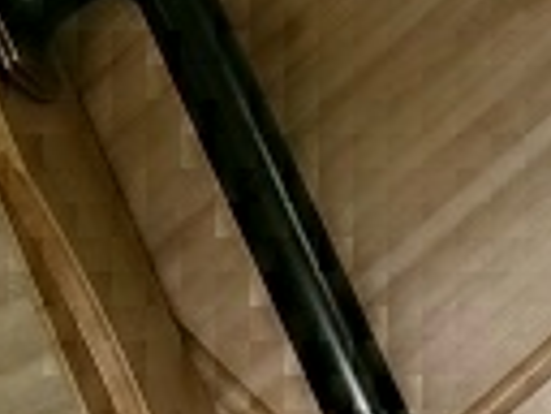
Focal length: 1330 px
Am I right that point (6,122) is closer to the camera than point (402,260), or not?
Yes.
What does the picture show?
A blurry close-up of a glossy black bar running diagonally in front of brown, wood-like surfaces.
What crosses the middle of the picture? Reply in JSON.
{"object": "glossy black bar"}
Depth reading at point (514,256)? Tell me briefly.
From the lens, point (514,256) is about 42.9 cm away.
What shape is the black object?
Long, straight bar
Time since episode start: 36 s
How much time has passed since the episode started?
36 s
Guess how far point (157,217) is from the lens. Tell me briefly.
Looking through the camera, point (157,217) is about 44.0 cm away.
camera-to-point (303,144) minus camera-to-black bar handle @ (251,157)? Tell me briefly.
Depth-wise, point (303,144) exceeds the black bar handle @ (251,157) by 7.5 cm.
